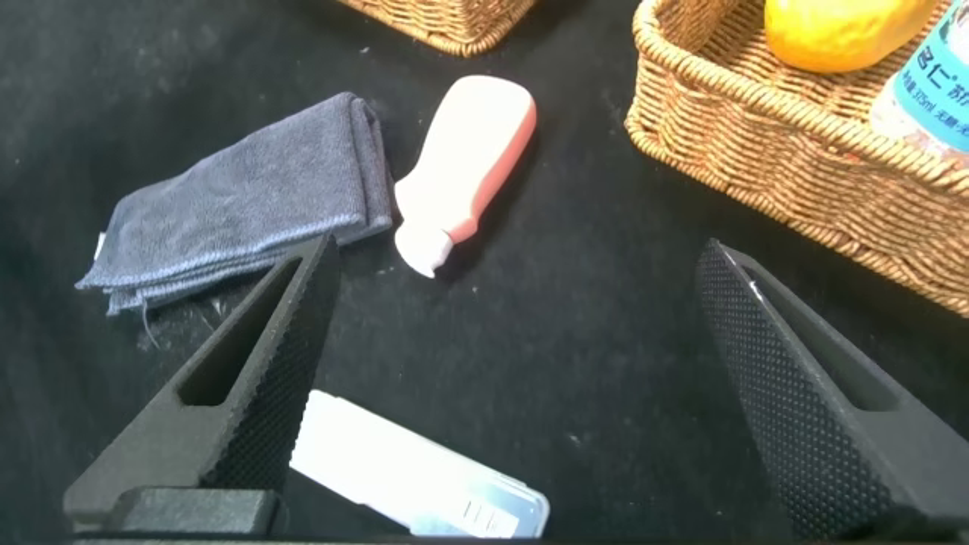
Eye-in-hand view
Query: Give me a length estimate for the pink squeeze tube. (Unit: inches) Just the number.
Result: 4.5
